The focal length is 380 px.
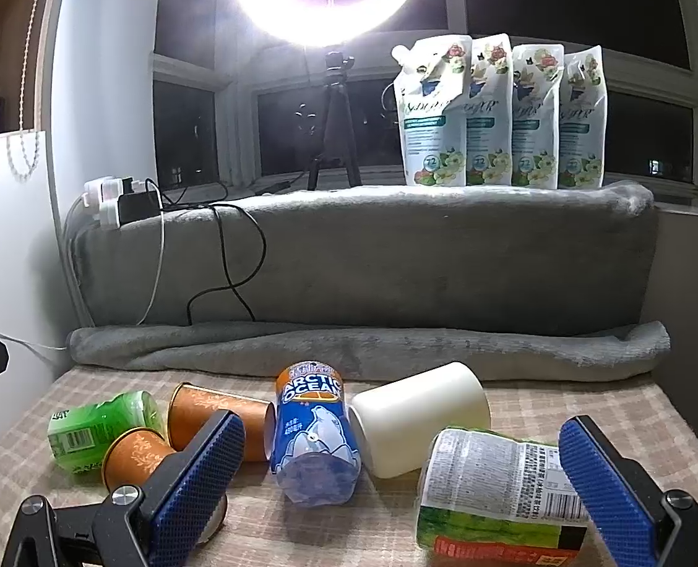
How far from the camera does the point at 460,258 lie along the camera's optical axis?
39.7 centimetres

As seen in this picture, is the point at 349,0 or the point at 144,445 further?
the point at 349,0

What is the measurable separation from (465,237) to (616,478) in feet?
1.130

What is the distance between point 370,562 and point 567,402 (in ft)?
0.815

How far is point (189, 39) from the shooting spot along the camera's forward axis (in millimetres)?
878

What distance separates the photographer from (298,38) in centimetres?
45.3

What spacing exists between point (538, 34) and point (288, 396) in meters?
1.235

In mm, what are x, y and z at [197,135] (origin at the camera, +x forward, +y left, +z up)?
(1069, 486, 463)

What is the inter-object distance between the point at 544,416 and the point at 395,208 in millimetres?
261

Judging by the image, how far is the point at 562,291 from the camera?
1.252 feet

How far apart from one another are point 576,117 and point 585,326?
294mm

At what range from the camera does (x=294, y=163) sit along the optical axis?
1233mm

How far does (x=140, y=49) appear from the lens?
650mm

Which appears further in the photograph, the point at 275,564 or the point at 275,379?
the point at 275,379

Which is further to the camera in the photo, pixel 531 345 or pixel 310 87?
pixel 310 87

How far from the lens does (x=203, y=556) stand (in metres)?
0.206

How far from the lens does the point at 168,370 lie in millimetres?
468

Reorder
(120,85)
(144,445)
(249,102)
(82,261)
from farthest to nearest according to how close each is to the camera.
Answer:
(249,102) → (120,85) → (82,261) → (144,445)

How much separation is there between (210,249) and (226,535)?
329mm

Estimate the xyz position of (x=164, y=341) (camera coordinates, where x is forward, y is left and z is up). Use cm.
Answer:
(47.1, 25.3, -7.3)

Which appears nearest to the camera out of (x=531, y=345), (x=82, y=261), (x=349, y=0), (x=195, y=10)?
(x=531, y=345)

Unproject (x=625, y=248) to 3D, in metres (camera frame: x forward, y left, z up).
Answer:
(0.348, -0.310, 0.045)

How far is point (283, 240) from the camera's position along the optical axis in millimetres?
432
